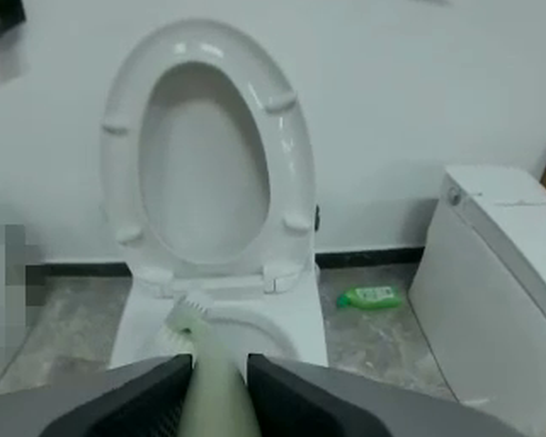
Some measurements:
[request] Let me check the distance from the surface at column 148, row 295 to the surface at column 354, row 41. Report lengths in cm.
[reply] 80.5 cm.
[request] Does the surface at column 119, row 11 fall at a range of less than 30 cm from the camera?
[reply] No.
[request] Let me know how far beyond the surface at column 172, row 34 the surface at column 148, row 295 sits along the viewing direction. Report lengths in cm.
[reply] 15.9 cm.
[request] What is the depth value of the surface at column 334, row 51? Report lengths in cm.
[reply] 62.7 cm.
